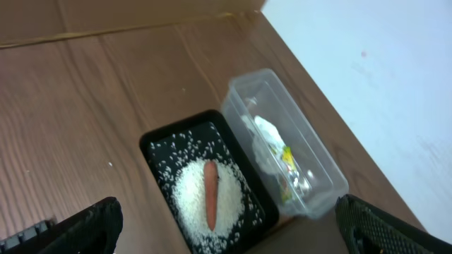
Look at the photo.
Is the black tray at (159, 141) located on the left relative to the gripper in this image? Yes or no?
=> Yes
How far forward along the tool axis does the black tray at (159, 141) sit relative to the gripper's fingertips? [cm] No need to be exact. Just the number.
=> 34
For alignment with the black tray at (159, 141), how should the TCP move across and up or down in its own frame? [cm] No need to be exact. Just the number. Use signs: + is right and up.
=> [-14, -16]
